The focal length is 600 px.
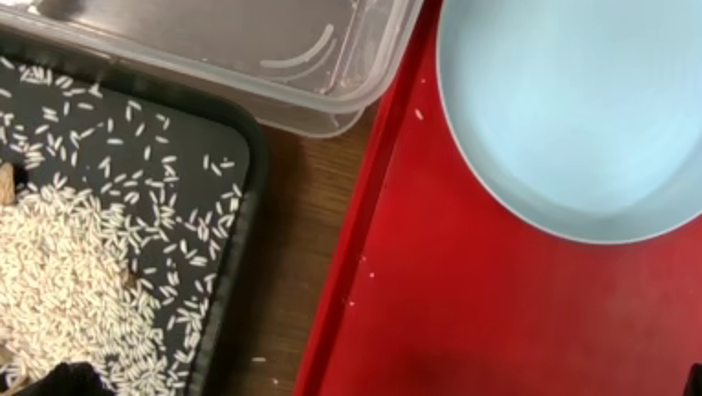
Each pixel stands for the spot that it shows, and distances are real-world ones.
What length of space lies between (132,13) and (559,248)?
0.786 ft

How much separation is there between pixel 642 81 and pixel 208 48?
223 millimetres

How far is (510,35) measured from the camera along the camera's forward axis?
294mm

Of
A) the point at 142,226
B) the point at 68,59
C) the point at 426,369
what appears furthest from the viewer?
the point at 426,369

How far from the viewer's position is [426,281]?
0.995 ft

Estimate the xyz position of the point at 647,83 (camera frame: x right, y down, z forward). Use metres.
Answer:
(0.159, -0.061, 0.304)

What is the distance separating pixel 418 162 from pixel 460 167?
2.2 centimetres

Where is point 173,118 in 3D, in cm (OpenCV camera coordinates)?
(-8.2, -3.7, 28.4)

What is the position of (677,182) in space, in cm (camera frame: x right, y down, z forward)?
(17.6, -0.8, 30.6)

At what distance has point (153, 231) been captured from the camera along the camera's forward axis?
287 millimetres

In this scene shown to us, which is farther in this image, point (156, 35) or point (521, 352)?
point (521, 352)

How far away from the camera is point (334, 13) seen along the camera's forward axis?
28.5cm

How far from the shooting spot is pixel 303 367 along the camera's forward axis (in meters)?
0.29

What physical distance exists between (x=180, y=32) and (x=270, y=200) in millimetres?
89

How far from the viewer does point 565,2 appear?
295 mm

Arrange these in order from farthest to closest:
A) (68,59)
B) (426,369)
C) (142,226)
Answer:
(426,369)
(142,226)
(68,59)

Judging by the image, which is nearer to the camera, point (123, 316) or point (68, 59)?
point (68, 59)

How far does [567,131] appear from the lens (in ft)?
0.99

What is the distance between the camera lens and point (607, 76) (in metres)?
0.30

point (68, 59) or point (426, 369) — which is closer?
point (68, 59)

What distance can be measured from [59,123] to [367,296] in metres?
0.16

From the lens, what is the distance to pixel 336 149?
0.29m

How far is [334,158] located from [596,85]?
0.14m
